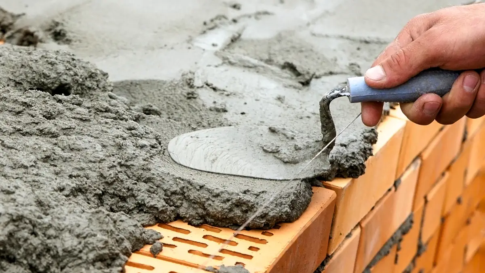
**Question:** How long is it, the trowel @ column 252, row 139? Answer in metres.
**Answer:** 0.247 m

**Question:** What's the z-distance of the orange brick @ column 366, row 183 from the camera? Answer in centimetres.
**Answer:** 74.1 cm

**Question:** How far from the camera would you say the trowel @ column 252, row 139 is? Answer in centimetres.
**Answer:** 69.1 cm

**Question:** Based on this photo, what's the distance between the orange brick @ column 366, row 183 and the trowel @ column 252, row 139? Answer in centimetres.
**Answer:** 12.7 cm

